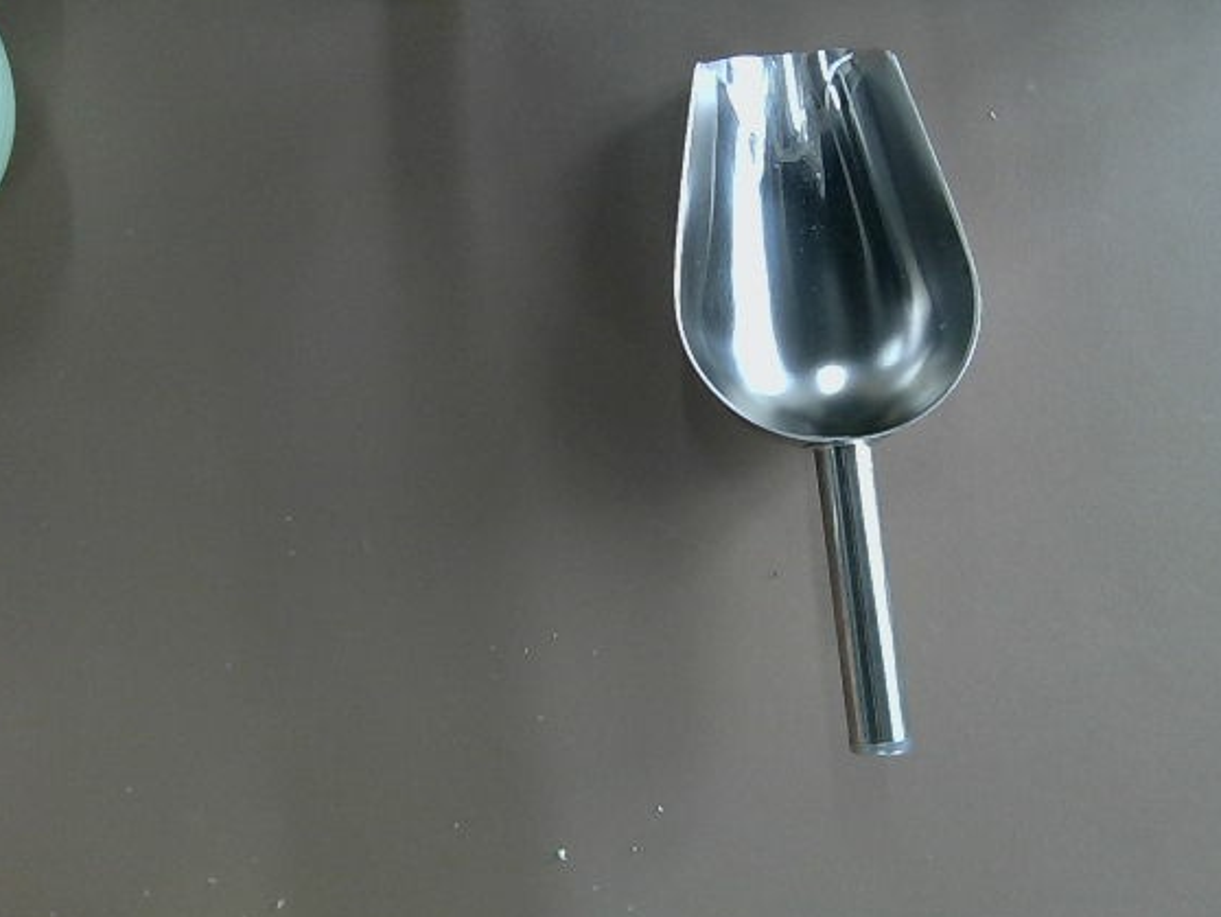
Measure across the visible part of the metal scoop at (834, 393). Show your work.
True size ≈ 23.2 cm
Edges: (806, 53), (865, 751)
Size in the image = sqrt((865 - 806)^2 + (751 - 53)^2) = 700 px
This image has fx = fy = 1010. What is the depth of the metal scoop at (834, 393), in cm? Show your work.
Distance from the camera = focal length * true size / size in the image = 1010 * 23.2 / 700 = 33.5 cm
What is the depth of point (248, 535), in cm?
35.2
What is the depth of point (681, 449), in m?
0.357
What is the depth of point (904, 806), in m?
0.353
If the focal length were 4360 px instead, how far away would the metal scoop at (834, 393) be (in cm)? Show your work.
Distance from the camera = focal length * true size / size in the image = 4360 * 23.2 / 700 = 144.5 cm
